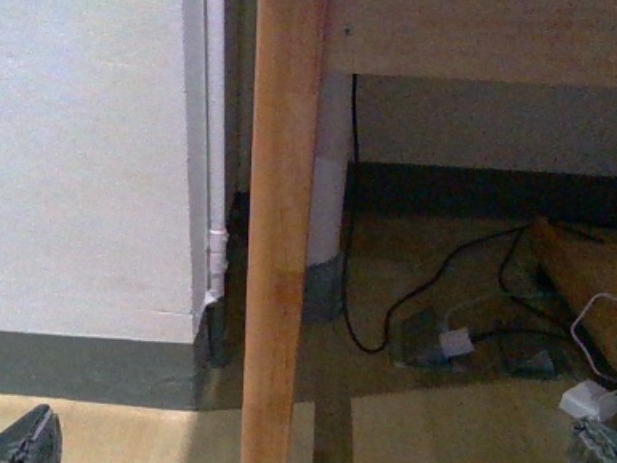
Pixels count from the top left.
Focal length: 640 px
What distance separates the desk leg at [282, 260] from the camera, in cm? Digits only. 39.2
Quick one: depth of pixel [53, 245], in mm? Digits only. 724
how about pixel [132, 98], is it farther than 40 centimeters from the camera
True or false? true
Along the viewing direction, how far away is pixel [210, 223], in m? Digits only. 0.809
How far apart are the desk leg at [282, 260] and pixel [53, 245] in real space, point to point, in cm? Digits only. 43.4
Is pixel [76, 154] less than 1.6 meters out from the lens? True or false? true
